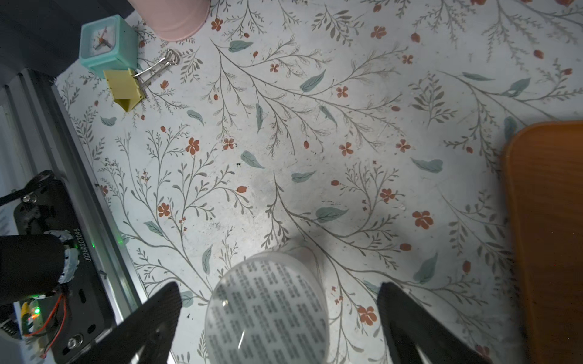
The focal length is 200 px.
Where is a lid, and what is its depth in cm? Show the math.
Position in the image: (266, 321)
Opposite edges: (207, 308), (326, 308)
Apparent size = 326 - 207 = 119 px
Physical size: about 5.2 cm
Depth = focal length * physical size / apparent size = 200 * 5.2 / 119 = 8.7 cm
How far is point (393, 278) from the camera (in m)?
0.185
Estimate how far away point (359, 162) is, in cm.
21.0
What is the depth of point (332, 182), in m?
0.211
